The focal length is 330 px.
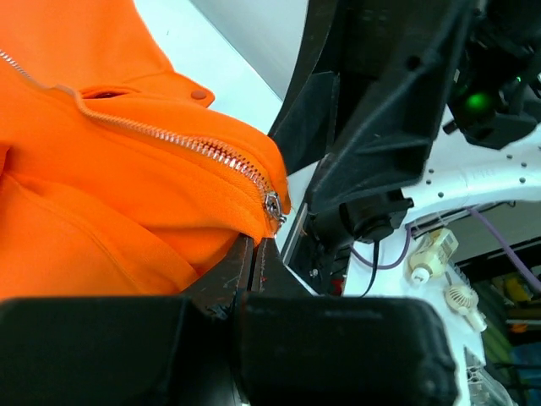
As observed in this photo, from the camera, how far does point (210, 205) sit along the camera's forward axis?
137mm

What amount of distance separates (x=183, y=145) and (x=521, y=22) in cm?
21.4

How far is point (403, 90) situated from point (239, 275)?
121 millimetres

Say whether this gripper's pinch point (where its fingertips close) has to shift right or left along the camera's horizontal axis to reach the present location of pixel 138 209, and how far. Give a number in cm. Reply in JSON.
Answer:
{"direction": "left", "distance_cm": 5.2}

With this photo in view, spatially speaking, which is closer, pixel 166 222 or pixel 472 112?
pixel 166 222

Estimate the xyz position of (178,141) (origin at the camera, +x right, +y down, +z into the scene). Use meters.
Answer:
(-0.038, -0.027, 0.138)

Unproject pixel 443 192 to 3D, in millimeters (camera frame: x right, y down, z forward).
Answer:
(221, -18, 421)

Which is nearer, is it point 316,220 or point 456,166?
point 456,166

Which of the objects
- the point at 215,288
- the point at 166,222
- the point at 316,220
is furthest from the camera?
the point at 316,220

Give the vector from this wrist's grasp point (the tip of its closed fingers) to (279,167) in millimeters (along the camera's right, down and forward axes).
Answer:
(10, -35, 6)

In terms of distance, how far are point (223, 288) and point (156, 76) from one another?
325 mm

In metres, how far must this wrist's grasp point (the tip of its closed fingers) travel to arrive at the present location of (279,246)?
0.320

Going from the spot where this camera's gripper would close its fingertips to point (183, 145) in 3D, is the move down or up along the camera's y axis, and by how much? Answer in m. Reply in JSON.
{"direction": "up", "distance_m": 0.042}

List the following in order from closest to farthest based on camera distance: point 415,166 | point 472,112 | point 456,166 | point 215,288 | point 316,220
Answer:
1. point 215,288
2. point 415,166
3. point 472,112
4. point 456,166
5. point 316,220

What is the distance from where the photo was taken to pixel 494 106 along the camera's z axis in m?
0.245

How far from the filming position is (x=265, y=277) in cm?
9.4

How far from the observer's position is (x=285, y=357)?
0.100 ft

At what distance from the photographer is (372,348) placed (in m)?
0.031

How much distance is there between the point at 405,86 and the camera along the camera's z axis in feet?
0.507

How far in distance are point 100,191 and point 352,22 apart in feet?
0.531

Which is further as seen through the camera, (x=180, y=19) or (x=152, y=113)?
(x=180, y=19)

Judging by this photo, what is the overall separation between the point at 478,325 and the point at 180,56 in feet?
2.748

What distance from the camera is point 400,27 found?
0.552 ft

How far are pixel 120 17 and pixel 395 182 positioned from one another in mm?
307

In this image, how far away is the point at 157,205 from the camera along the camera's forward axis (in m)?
0.144

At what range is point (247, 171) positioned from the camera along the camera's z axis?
14.1 cm

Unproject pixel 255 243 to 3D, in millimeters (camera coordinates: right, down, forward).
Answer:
(-6, 15, 136)
